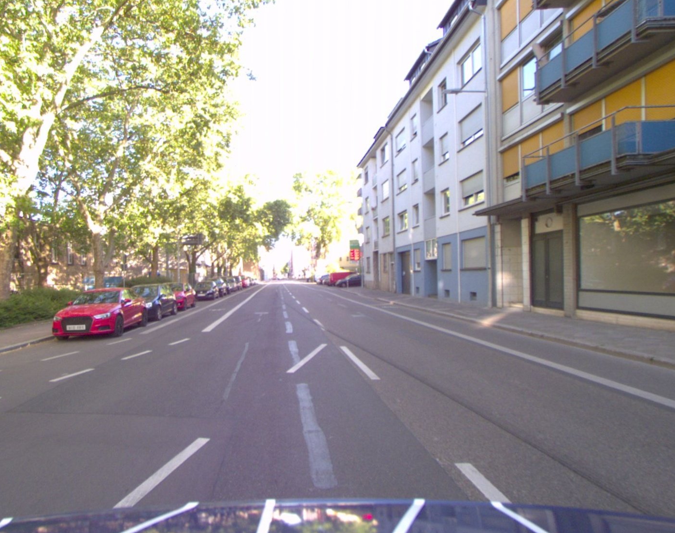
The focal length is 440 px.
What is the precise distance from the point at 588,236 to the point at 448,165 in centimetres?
1020

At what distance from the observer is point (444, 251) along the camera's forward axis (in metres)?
24.3

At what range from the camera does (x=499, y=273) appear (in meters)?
18.4

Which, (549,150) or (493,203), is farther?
(493,203)

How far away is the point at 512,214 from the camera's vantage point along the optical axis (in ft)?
56.9

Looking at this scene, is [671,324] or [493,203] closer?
[671,324]

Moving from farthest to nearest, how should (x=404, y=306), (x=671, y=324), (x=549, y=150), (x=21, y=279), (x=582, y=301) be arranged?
(x=21, y=279) → (x=404, y=306) → (x=582, y=301) → (x=549, y=150) → (x=671, y=324)

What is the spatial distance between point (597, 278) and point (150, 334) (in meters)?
13.4

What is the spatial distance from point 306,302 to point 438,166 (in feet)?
34.0

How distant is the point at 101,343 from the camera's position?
36.6 feet

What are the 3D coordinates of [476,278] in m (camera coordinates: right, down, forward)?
(5.81, 0.58, 20.38)

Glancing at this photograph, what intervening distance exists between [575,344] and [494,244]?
8.59m

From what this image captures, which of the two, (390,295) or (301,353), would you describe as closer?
(301,353)

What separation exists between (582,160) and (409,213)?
1866 cm

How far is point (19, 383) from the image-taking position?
6.78 m

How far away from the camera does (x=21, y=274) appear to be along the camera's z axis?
3692cm

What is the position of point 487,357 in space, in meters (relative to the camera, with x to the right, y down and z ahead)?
(2.88, 1.83, 9.24)

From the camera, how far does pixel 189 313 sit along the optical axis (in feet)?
67.6

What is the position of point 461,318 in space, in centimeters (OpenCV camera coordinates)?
(420, 189, 1637)

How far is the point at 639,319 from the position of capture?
1194 centimetres

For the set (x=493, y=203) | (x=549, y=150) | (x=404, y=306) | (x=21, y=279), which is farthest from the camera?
(x=21, y=279)

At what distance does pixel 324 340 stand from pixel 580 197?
8.40 meters

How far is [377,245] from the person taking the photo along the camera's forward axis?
39596mm
